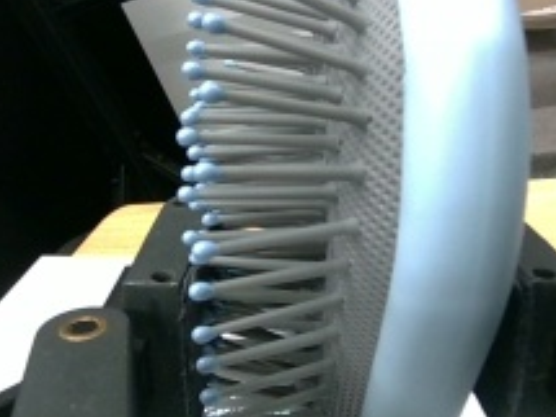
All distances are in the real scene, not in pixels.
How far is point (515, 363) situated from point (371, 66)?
48mm

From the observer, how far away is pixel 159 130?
61.35 inches

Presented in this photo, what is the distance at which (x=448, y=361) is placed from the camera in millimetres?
70

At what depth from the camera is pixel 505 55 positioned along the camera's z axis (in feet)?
0.21

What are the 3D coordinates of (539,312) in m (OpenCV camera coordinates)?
(0.037, 0.015, 0.080)

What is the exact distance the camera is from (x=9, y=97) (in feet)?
4.51

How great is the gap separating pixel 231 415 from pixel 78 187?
5.099ft

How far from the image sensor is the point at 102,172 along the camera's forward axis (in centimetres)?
159.3

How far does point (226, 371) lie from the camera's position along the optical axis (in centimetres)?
8.4

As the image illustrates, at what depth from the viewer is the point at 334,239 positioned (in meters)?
0.08

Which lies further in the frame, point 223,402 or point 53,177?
point 53,177

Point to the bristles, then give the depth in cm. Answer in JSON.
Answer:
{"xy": [278, 185], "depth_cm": 8.6}

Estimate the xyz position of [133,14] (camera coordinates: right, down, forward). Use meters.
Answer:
(-0.410, -0.549, 1.577)

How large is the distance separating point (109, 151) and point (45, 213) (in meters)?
0.24

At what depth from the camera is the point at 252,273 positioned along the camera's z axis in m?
0.09

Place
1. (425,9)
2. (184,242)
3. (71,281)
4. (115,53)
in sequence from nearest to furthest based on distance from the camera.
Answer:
(425,9)
(184,242)
(71,281)
(115,53)

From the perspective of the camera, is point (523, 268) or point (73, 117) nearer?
point (523, 268)
